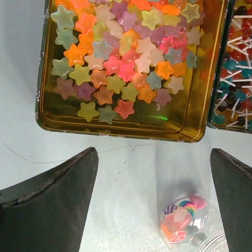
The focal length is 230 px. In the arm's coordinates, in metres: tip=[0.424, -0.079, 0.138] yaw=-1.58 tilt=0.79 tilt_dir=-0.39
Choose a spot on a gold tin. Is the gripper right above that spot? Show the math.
Gold tin: at (120, 57)
Spot straight below the gripper: (121, 130)
Error right in the picture ~ 0.006 m
Error up in the picture ~ 0.076 m
Picture right, in the arm's axes = (cos(yaw), sin(yaw)) = (cos(-1.58), sin(-1.58)) = (-0.009, -1.000)
Picture up, in the arm's axes = (-sin(yaw), cos(yaw)) = (1.000, -0.009)
Move = error right * picture right + error up * picture up = 0.006 * (-0.009, -1.000) + 0.076 * (1.000, -0.009) = (0.076, -0.007) m
Target = tip + move = (0.424, -0.079) + (0.076, -0.007) = (0.500, -0.086) m
Length of the move = sqrt(0.076**2 + (-0.007)**2) = 0.076 m
Lined up (within 0.02 m)? 0.076 >= 0.02, so no
